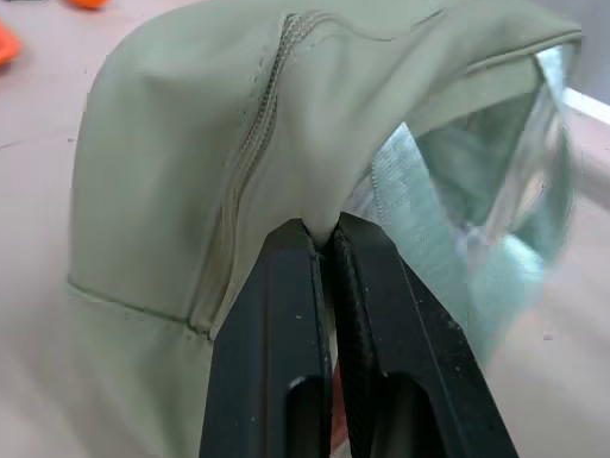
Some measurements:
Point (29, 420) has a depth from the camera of 17 centimeters.
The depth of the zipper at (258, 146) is 11 centimeters.
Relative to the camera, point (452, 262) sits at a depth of 13 centimeters.
